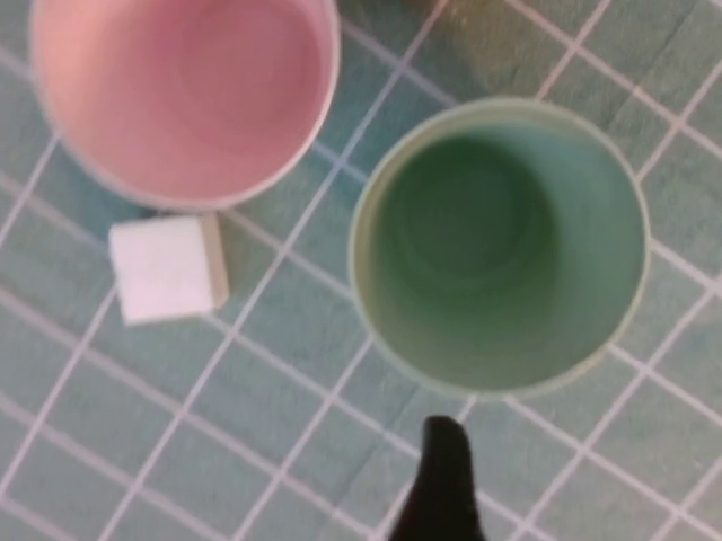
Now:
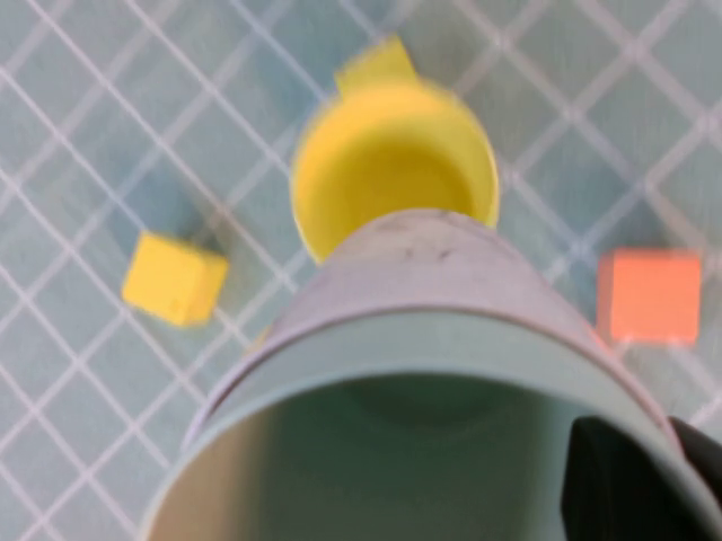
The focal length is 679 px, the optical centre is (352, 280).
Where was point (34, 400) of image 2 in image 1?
out of view
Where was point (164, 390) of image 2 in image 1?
out of view
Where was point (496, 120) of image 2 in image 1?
out of view
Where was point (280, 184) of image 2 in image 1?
out of view
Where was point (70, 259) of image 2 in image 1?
out of view
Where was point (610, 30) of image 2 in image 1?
out of view
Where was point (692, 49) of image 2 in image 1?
out of view
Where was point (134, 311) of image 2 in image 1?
out of view
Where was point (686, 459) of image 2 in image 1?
on the gripper
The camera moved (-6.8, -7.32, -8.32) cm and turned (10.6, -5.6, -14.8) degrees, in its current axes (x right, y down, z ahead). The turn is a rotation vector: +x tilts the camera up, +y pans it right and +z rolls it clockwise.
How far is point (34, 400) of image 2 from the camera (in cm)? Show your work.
Same point in image 1: out of view, so can't triangulate
Estimated depth ≈ 39.9 cm
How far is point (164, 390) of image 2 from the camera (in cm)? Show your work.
Same point in image 1: out of view, so can't triangulate
Estimated depth ≈ 38.5 cm
